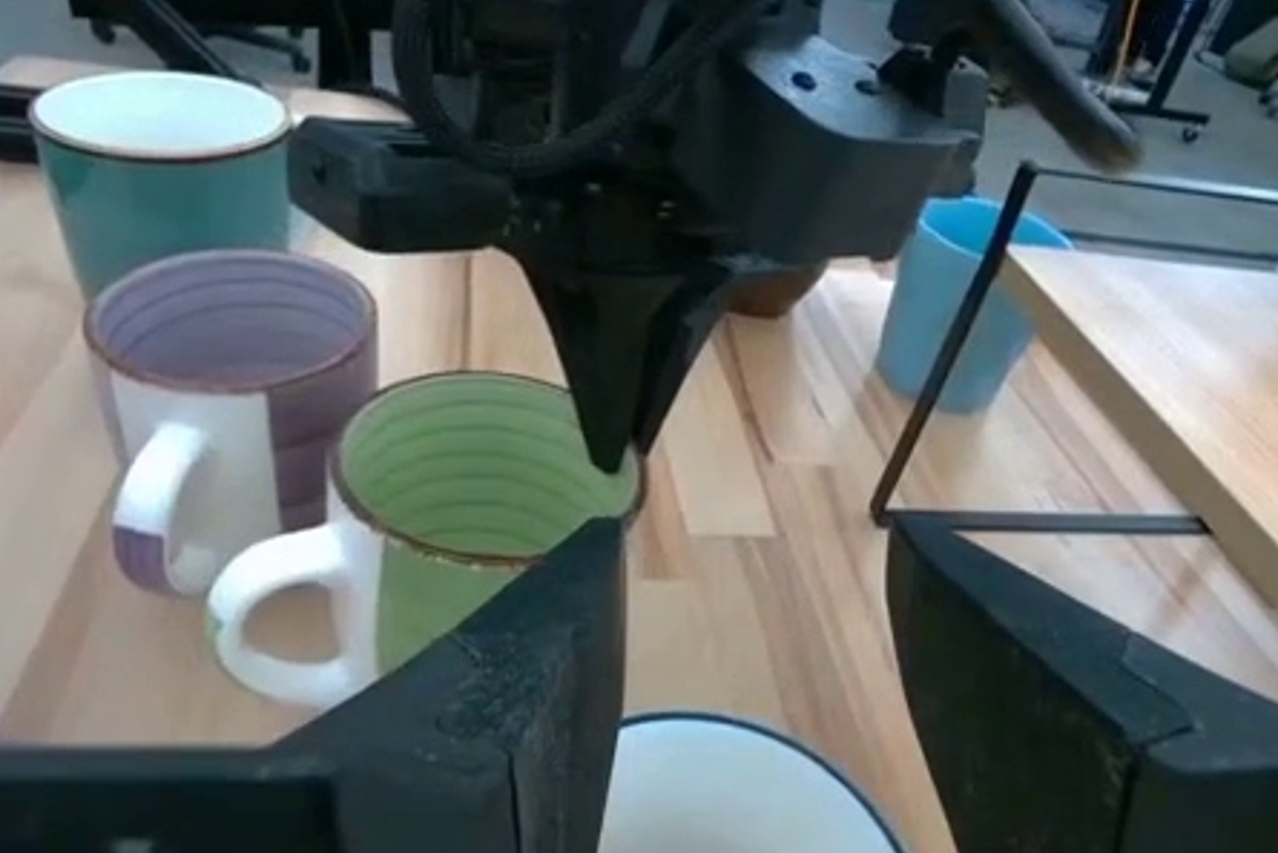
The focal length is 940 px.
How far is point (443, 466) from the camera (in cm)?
27.9
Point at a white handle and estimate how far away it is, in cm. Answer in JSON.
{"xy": [173, 567], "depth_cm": 27.7}
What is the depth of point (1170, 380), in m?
0.29
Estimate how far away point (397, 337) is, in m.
0.49
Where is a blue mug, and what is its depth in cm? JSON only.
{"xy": [952, 259], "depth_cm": 47.8}
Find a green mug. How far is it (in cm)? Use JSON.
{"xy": [466, 481], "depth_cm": 28.4}
